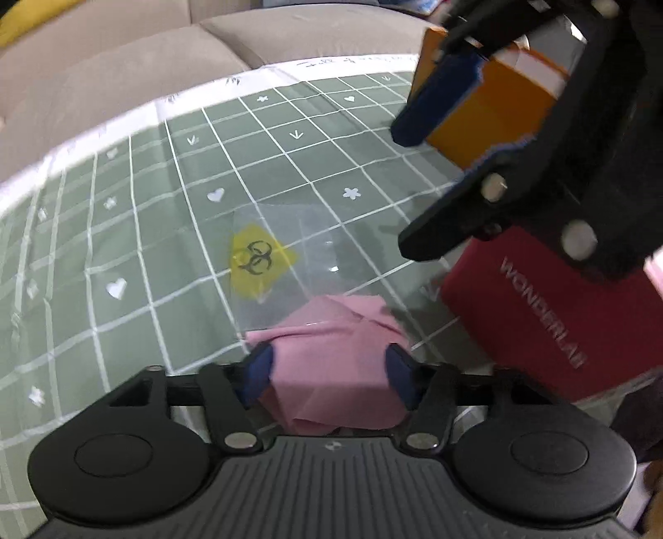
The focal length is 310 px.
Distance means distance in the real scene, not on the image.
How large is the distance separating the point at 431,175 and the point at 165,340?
24.1 cm

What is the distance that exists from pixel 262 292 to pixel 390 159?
0.545 ft

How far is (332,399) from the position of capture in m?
0.14

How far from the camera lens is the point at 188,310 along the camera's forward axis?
0.17 m

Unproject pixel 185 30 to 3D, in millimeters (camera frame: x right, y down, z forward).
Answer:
(-392, -651, 551)

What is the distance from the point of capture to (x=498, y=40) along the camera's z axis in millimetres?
80

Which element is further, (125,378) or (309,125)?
(309,125)

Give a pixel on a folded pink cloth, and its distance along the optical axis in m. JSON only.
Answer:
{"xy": [332, 357], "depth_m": 0.147}

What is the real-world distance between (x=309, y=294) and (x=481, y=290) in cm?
9.8

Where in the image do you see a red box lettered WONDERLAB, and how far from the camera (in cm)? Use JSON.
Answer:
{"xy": [539, 311], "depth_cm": 12.2}

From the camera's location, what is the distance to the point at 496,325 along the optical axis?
0.499 feet

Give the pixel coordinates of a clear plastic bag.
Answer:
[290,257]

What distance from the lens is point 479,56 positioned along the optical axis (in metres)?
0.09

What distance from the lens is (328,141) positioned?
26.7 cm

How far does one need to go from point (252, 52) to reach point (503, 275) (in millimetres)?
564

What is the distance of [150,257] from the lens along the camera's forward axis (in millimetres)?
188

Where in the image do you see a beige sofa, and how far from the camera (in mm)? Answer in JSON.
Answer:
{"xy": [104, 83], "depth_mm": 369}

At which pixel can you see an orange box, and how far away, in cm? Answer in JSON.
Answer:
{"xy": [489, 112], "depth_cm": 20.1}

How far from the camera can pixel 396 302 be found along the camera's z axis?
0.603 feet

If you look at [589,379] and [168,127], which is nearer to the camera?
[589,379]

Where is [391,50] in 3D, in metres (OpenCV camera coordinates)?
(0.114, -0.444, 0.481)

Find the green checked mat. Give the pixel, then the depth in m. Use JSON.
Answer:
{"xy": [145, 249], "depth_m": 0.191}

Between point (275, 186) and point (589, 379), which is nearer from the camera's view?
point (589, 379)
